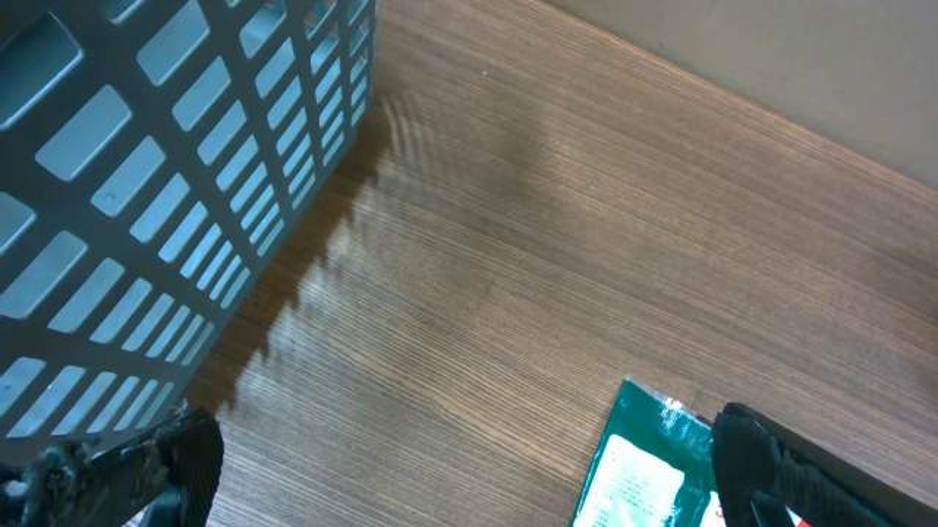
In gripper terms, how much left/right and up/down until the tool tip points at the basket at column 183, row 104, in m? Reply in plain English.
0.095 m to the left and 0.051 m up to line up with the basket.
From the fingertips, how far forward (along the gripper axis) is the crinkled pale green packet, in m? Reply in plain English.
The crinkled pale green packet is 0.140 m ahead.
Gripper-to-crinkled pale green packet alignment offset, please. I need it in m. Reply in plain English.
0.117 m to the right and 0.191 m down to line up with the crinkled pale green packet.
